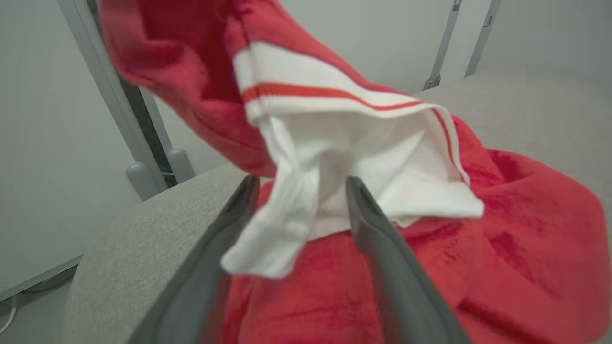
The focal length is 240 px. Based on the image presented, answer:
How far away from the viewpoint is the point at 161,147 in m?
0.48

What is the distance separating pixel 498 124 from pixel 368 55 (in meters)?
0.49

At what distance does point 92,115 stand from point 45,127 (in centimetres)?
6.5

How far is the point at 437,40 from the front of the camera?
871mm

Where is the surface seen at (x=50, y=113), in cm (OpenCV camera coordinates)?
(-39.0, -8.8, 34.1)

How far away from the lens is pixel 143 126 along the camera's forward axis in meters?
0.44

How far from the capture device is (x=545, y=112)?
0.33 meters

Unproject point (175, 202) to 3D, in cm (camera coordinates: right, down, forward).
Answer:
(-13.1, 3.3, 23.6)

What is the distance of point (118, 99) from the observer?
15.40 inches

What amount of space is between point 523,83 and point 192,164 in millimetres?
734

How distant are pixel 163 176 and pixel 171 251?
39.6 centimetres

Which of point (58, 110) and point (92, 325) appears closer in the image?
point (92, 325)

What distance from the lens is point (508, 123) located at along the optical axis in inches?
12.13

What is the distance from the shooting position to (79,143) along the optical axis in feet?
1.26

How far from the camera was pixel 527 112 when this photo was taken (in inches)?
13.20

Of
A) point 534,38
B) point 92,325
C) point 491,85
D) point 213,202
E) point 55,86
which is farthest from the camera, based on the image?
point 534,38

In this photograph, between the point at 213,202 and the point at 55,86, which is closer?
the point at 213,202

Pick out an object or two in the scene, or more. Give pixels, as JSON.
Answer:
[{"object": "clothing", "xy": [502, 248]}]
